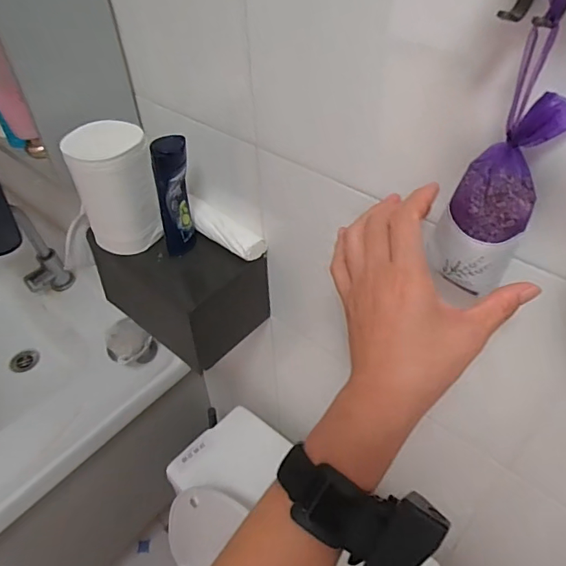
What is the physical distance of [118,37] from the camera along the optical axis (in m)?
0.517

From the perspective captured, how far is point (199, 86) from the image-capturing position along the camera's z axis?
0.606 meters

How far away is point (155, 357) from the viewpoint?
94.6cm

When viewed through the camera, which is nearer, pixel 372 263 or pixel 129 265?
pixel 372 263

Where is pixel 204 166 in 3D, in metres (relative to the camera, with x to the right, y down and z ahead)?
(-0.092, -0.137, 0.561)

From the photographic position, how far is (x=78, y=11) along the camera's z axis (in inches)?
18.84

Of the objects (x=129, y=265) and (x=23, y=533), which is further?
(x=23, y=533)

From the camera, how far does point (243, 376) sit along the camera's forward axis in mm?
880

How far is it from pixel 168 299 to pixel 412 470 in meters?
0.771

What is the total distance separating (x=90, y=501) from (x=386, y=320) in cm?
85.6

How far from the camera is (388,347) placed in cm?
28.7

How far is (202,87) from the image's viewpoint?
0.609 meters

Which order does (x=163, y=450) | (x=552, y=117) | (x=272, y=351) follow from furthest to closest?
(x=163, y=450) → (x=272, y=351) → (x=552, y=117)

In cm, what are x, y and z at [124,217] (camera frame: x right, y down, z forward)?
(-17.8, -7.3, 53.0)

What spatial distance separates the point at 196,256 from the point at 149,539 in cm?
120.5

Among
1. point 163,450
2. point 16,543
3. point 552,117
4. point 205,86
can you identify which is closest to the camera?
point 552,117

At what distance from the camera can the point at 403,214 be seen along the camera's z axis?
0.299 m

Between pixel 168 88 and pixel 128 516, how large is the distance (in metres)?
0.926

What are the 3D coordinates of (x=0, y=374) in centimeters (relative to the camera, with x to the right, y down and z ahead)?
(-61.3, 19.9, 103.2)

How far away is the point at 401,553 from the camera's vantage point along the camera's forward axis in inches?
10.82

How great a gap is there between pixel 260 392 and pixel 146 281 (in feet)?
1.252

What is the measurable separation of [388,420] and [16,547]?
2.744 ft

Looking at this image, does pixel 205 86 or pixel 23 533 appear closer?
pixel 205 86
